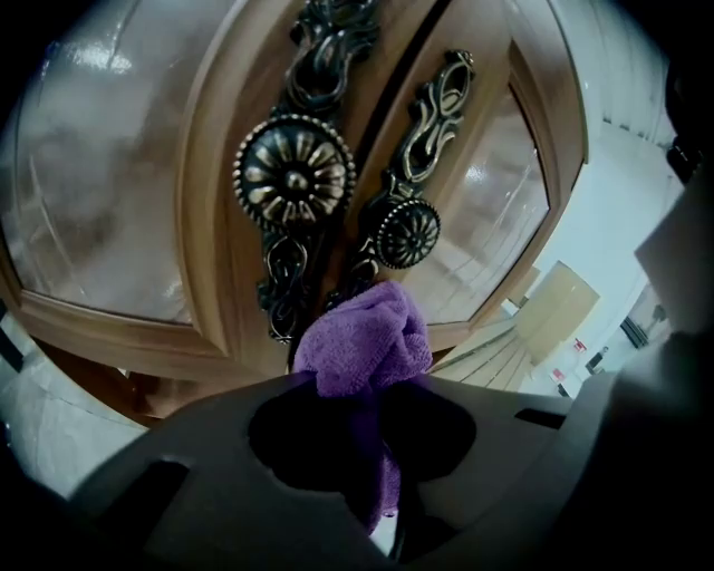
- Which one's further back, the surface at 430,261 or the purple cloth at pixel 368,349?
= surface at 430,261
